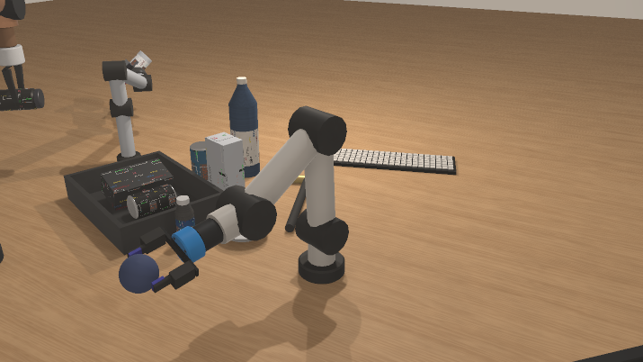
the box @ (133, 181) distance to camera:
1.5 m.
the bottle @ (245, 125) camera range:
1.7 m.
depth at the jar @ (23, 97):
1.6 m.
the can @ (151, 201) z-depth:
1.5 m.
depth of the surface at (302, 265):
1.2 m.
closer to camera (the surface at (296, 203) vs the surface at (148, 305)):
The surface at (148, 305).
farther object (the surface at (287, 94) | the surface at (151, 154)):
The surface at (287, 94).
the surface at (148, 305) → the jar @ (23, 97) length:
0.9 m.
